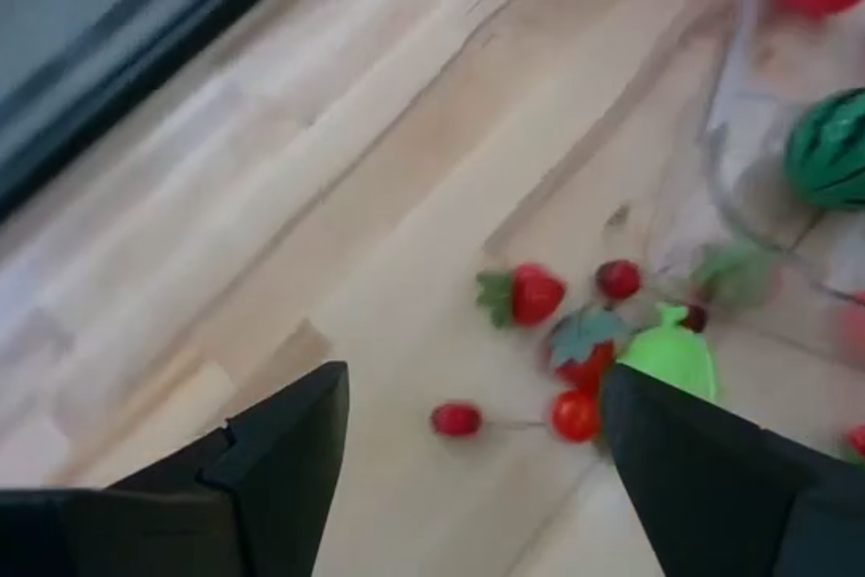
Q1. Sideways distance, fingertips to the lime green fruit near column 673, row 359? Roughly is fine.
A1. Right 10 cm.

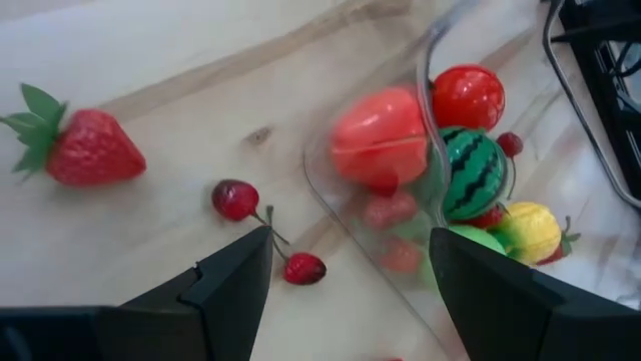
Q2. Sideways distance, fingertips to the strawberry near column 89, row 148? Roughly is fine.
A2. Left 10 cm.

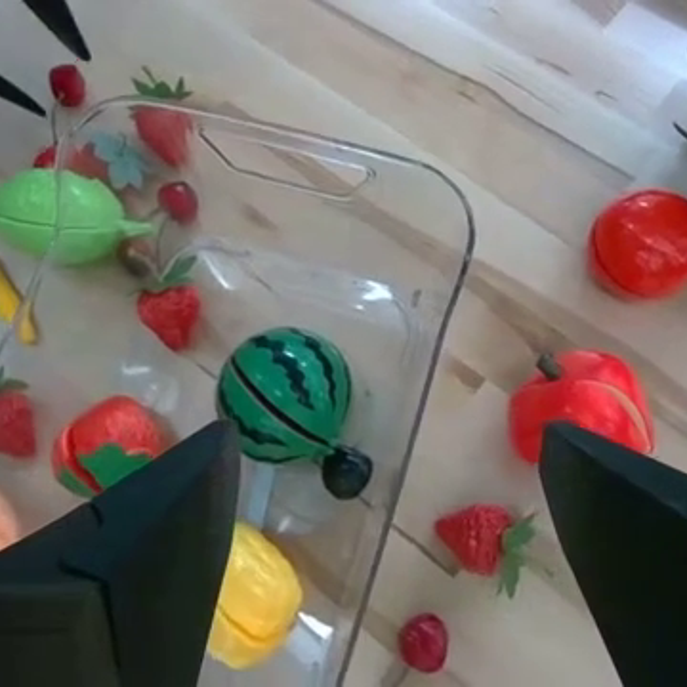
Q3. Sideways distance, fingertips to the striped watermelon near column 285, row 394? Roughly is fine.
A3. Left 4 cm.

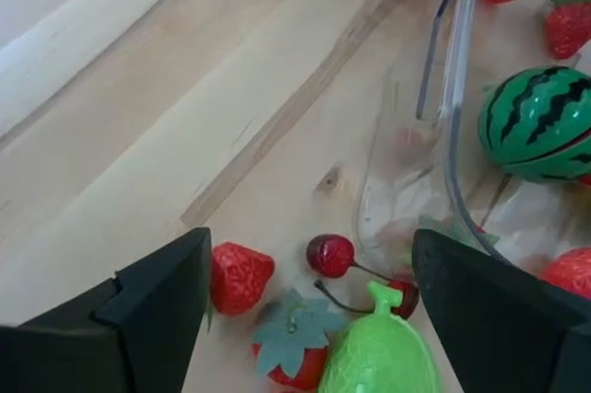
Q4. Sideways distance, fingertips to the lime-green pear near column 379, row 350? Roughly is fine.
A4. Right 3 cm.

